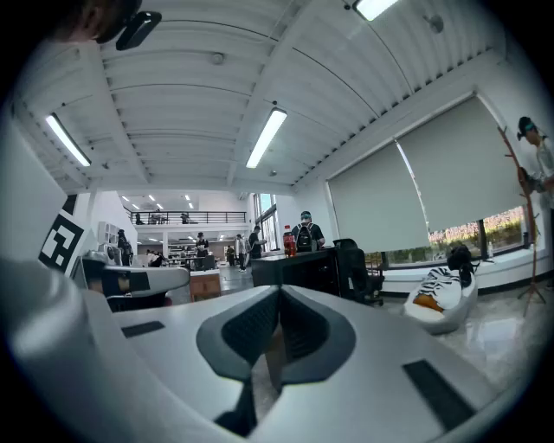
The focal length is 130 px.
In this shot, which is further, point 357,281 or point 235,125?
point 235,125

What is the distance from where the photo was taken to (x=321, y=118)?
1.684 meters

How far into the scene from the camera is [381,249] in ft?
6.585

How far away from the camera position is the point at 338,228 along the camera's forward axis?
2.790 metres

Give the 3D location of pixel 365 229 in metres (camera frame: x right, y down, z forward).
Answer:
(1.667, 0.171, 2.257)

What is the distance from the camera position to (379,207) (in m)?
2.007

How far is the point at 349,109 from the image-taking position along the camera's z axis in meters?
1.486

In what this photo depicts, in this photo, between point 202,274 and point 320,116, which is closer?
point 320,116

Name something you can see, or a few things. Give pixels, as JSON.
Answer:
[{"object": "white beanbag", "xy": [441, 293]}]

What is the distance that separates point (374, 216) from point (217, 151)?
310.4cm

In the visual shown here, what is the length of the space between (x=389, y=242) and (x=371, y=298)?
997 mm

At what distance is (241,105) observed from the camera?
4.389 ft

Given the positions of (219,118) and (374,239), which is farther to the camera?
(374,239)

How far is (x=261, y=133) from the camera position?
1.512m

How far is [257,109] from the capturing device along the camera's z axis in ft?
4.717

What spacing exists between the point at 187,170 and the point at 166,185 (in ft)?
2.018

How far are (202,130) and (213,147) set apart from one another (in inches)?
15.61

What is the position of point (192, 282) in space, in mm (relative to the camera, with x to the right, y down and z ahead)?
(-1575, 1116, 1971)
